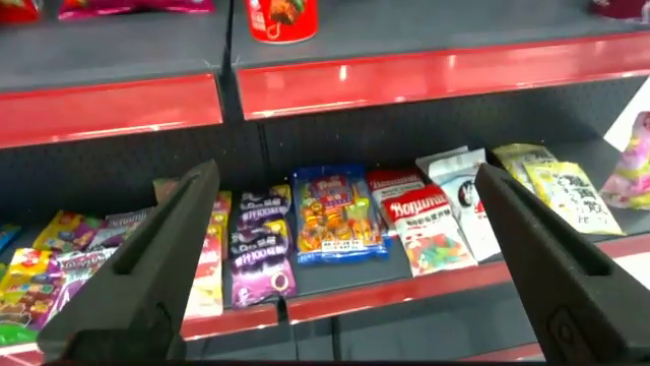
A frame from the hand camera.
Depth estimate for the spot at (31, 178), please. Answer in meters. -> 0.617 m.
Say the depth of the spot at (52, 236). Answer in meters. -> 0.643 m.
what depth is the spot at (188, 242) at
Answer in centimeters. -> 9.7 cm.
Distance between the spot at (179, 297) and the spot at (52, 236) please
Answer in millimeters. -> 753 mm.
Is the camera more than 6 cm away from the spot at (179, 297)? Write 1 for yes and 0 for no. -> 1
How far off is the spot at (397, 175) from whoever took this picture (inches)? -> 29.0 in.
